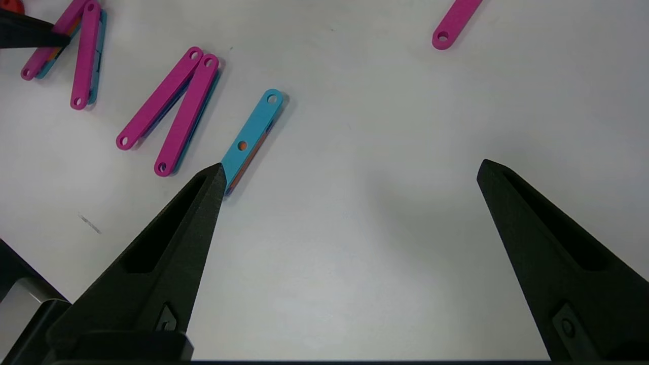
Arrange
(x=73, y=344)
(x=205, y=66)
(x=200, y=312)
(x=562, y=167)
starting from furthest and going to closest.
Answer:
(x=205, y=66)
(x=200, y=312)
(x=562, y=167)
(x=73, y=344)

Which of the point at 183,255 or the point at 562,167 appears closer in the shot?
the point at 183,255

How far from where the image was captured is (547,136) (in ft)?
0.831

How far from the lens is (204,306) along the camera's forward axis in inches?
11.51

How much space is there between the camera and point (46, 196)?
357mm

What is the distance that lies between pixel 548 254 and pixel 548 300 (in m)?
0.013

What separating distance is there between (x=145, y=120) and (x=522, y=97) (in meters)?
0.344

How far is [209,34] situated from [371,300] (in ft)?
1.003

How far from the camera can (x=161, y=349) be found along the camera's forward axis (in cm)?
6.3

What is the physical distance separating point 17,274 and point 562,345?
0.573m

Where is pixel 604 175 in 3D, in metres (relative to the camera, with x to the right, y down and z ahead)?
(0.204, -0.008, 0.240)

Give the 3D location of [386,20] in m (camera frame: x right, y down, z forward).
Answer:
(0.054, -0.152, 0.300)

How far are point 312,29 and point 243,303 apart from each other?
261mm

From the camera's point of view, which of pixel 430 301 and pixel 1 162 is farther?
pixel 1 162

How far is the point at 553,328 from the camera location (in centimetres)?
8.4

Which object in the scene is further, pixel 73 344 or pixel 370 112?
pixel 370 112

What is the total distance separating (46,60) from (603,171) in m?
0.564

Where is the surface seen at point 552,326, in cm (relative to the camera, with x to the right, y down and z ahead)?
(5.8, 3.6, 8.5)

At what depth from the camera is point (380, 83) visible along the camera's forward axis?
0.955ft

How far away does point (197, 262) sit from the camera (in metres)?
0.100

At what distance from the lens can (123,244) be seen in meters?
0.324

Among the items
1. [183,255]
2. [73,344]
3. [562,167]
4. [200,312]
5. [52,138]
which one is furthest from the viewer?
[52,138]

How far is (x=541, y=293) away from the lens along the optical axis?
0.089m
